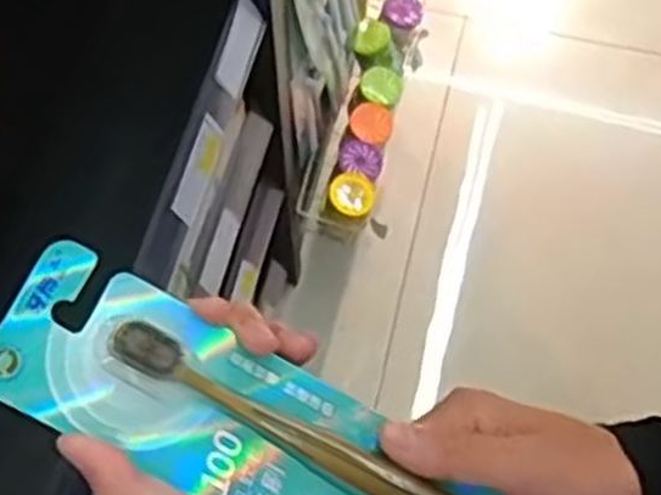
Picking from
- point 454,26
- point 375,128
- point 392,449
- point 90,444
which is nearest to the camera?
point 90,444

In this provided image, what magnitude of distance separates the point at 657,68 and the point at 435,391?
73.9 centimetres

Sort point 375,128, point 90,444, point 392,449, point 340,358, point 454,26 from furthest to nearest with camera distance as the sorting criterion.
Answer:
1. point 454,26
2. point 340,358
3. point 375,128
4. point 392,449
5. point 90,444

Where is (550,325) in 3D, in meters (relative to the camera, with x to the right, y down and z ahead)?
(0.373, 0.129, 1.663)

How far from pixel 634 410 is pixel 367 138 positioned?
654 millimetres

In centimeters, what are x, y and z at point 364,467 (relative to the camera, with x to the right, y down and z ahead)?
(1.3, 8.3, 37.0)

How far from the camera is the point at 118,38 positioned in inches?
38.59

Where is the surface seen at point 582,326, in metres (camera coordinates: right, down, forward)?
(0.429, 0.132, 1.675)

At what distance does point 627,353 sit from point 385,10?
0.711 metres

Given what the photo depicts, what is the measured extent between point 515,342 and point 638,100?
54.9 cm

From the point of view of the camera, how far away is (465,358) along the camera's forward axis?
162.9 centimetres

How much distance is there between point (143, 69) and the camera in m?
1.002

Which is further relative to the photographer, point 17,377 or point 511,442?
point 511,442

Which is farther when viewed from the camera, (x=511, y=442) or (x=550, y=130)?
(x=550, y=130)

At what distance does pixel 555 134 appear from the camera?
1716 millimetres

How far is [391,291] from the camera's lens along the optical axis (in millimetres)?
1595

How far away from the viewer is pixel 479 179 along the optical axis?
63.53 inches

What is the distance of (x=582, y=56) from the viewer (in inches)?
71.17

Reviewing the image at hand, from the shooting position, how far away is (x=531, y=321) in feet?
5.455

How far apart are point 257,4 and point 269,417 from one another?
1.992 ft

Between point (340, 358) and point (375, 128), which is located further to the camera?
point (340, 358)

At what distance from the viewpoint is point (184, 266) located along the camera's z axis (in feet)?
3.161

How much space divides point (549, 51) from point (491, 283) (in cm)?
49.6
